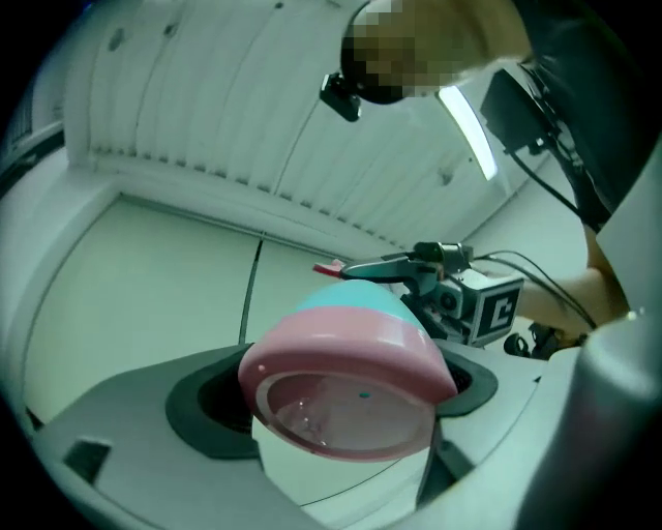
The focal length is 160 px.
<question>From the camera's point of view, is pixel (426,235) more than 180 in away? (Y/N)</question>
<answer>N</answer>
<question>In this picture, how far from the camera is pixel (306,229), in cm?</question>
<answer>164.4 cm</answer>
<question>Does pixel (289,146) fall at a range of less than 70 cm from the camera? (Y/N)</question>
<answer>N</answer>
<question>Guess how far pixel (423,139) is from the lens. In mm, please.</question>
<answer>1219 mm</answer>
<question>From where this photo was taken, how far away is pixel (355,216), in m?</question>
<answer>2.002 m</answer>
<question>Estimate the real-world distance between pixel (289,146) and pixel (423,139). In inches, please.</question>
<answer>53.2 in</answer>
